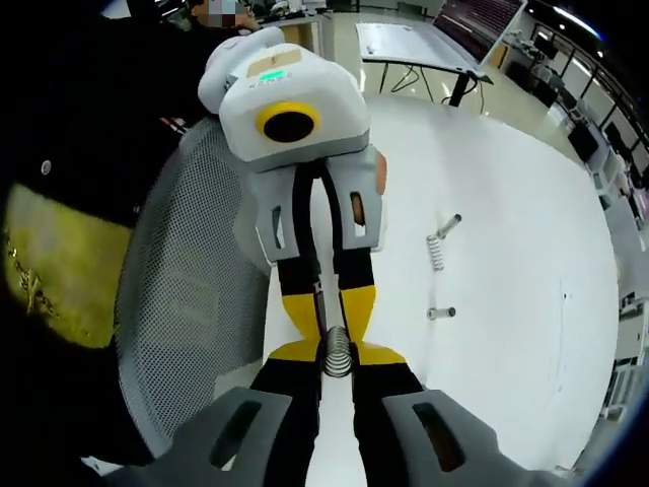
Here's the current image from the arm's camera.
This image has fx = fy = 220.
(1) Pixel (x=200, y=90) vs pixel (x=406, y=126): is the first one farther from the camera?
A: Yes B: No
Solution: B
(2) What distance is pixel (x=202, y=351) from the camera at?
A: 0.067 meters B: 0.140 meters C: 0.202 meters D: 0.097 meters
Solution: C
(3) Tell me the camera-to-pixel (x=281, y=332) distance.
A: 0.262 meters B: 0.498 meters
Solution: A
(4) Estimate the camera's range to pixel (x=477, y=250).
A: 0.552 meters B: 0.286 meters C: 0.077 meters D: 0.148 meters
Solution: B
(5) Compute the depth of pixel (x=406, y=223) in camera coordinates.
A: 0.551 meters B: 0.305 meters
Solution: B
